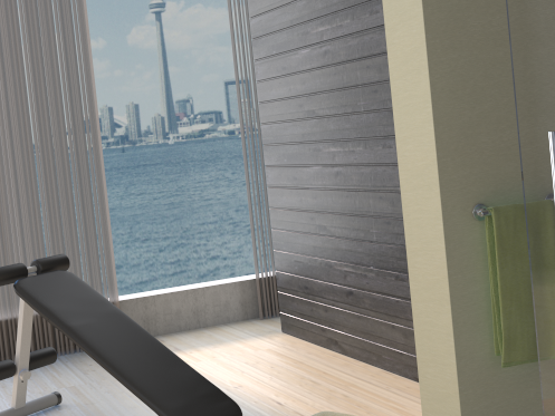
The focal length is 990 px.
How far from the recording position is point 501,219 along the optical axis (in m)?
2.64

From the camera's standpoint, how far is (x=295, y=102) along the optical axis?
5.42 meters

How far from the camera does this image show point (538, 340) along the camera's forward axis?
93.6 inches

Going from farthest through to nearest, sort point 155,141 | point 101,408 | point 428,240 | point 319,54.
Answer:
point 155,141, point 319,54, point 101,408, point 428,240

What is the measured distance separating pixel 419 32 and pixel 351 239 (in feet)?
8.21

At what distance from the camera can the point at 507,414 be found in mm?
2738

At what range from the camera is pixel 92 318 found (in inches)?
166

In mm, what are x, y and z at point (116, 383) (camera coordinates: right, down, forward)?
(-835, 909, 5131)

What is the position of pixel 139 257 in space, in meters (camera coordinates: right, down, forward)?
(-5.08, 1.80, 36.13)

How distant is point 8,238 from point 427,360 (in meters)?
3.59

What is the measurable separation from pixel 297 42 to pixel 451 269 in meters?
2.87

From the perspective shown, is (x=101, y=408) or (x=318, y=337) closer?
(x=101, y=408)

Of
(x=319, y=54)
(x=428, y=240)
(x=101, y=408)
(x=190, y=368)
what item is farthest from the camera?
(x=319, y=54)

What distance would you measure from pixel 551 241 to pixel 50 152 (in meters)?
4.10

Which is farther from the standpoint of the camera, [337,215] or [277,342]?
[277,342]

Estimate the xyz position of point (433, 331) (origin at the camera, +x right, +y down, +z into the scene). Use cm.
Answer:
(43, 34, 275)

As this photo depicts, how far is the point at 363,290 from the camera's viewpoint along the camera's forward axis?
16.4 ft

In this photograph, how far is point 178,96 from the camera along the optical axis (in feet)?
116

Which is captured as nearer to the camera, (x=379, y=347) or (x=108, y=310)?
(x=108, y=310)

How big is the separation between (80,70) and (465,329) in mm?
3827

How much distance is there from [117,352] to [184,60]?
3190 centimetres

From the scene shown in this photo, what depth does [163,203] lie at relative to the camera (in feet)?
118

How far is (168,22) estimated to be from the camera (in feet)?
116
